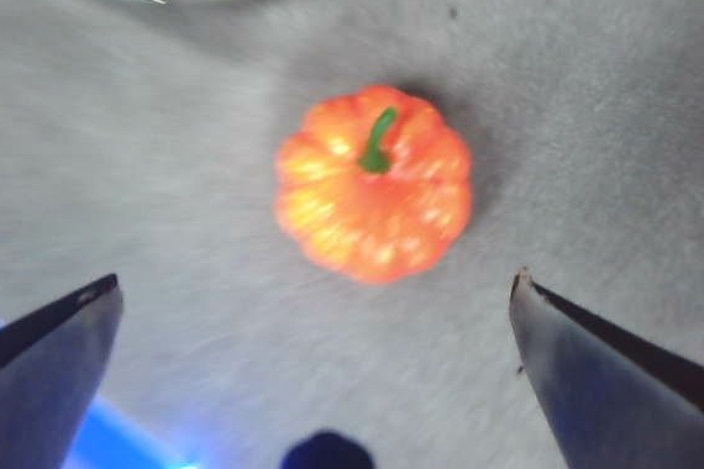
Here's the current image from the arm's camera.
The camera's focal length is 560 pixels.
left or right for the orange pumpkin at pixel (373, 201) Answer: With the gripper as reference, the orange pumpkin at pixel (373, 201) sits to the right.
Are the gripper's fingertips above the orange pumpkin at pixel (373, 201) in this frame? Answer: No.
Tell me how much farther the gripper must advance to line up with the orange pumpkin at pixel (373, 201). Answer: Moving straight along its axis, the tool tip reaches the level of the orange pumpkin at pixel (373, 201) after 8.7 cm.
